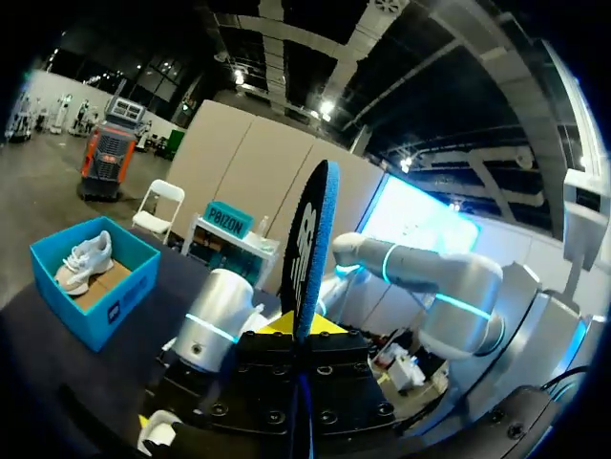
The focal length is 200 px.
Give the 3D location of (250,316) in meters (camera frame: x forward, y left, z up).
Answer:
(0.343, 0.097, -0.152)

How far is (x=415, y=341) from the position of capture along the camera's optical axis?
217.8cm

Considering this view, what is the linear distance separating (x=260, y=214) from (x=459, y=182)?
6.52m

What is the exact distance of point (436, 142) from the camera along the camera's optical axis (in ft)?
14.62

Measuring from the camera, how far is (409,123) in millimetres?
4573

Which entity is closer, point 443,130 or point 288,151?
point 288,151

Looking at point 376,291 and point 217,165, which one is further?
point 376,291

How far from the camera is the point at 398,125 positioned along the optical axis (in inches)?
194.40

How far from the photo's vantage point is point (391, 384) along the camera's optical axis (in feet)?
5.35

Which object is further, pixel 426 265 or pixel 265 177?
pixel 265 177

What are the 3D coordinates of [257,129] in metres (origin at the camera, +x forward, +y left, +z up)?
(1.957, 0.499, 1.146)

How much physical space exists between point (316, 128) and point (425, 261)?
24.755 ft

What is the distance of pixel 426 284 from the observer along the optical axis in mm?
334

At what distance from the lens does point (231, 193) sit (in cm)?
205.9

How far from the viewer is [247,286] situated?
36.4 centimetres

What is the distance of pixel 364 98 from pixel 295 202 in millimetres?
4726

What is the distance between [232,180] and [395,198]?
166.5 centimetres

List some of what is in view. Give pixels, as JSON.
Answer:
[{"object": "insole", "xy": [310, 249]}]
